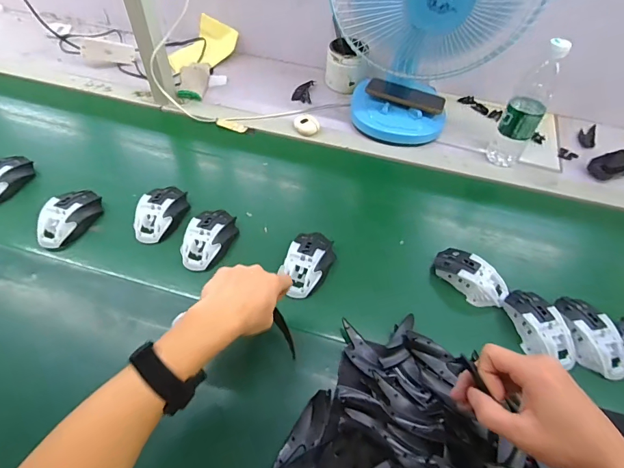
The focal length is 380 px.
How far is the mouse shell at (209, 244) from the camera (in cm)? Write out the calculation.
Edge pixels: (208, 210), (208, 270)
True size ≈ 9.4 cm
Size in the image = 270 - 210 = 60 px
Distance from the camera = focal length · true size / size in the image = 380 · 9.4 / 60 = 59.5 cm
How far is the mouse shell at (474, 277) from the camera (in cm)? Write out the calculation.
Edge pixels: (438, 252), (501, 306)
True size ≈ 12.6 cm
Size in the image = √((501 - 438)² + (306 - 252)²) = 83 px
Distance from the camera = focal length · true size / size in the image = 380 · 12.6 / 83 = 57.7 cm
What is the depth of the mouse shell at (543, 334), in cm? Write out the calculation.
Edge pixels: (530, 291), (566, 369)
True size ≈ 12.0 cm
Size in the image = √((566 - 530)² + (369 - 291)²) = 86 px
Distance from the camera = focal length · true size / size in the image = 380 · 12.0 / 86 = 53.0 cm
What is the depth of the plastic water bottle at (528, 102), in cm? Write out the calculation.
Edge pixels: (562, 38), (496, 165)
True size ≈ 25.8 cm
Size in the image = √((562 - 496)² + (165 - 38)²) = 143 px
Distance from the camera = focal length · true size / size in the image = 380 · 25.8 / 143 = 68.6 cm
